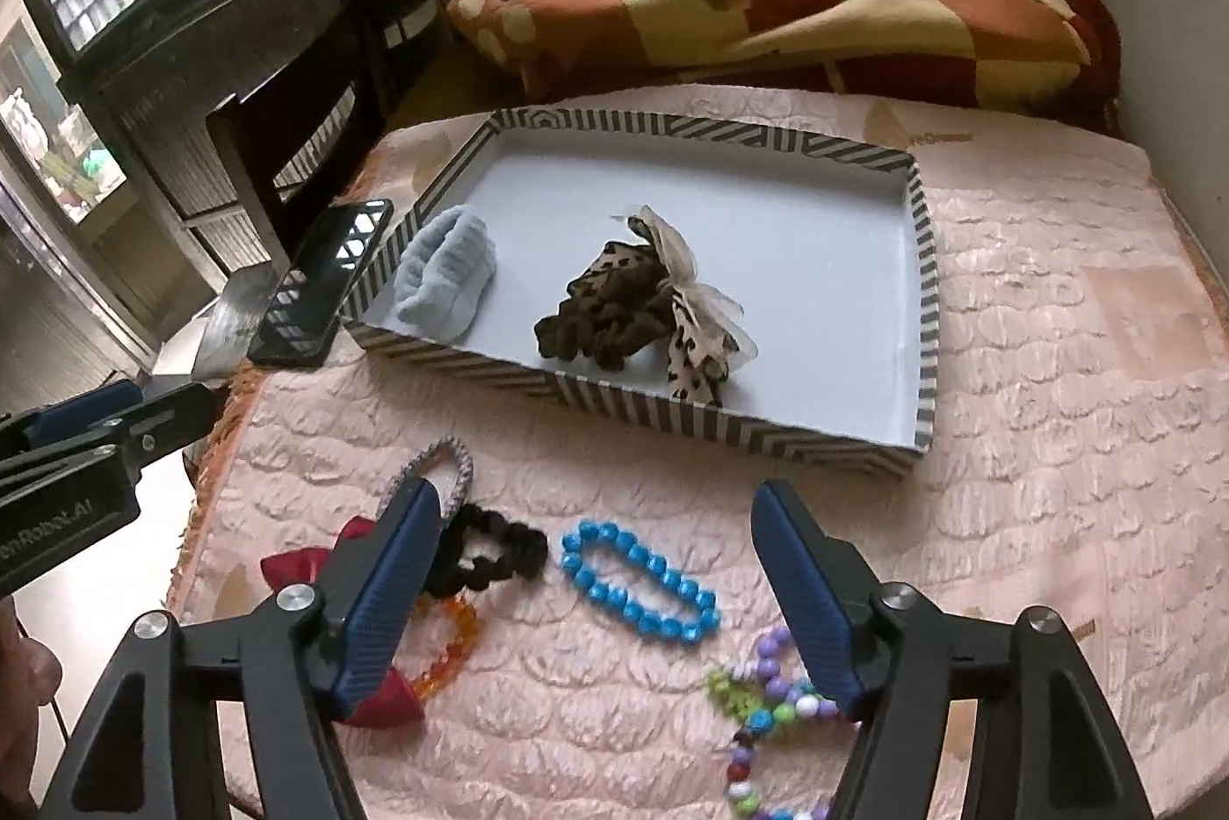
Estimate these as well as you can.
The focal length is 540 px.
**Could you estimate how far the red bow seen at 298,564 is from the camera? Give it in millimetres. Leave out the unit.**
221

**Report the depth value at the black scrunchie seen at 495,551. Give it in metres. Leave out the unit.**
0.239

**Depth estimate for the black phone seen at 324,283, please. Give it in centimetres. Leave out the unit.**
36.5

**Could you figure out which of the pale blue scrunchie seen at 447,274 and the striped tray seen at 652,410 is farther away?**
pale blue scrunchie

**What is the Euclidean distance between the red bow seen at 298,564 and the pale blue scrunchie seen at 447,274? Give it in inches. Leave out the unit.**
7.0

